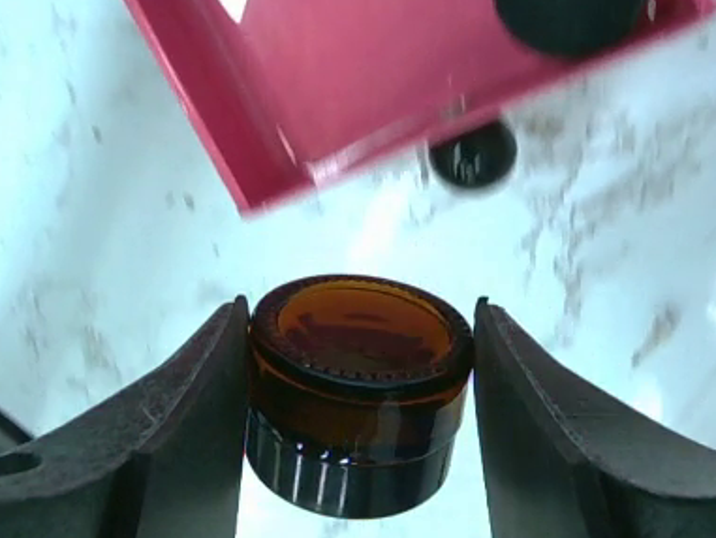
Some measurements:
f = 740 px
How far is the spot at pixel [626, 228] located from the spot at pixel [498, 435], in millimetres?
around 199 millimetres
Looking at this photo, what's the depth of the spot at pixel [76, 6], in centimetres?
around 36.9 centimetres
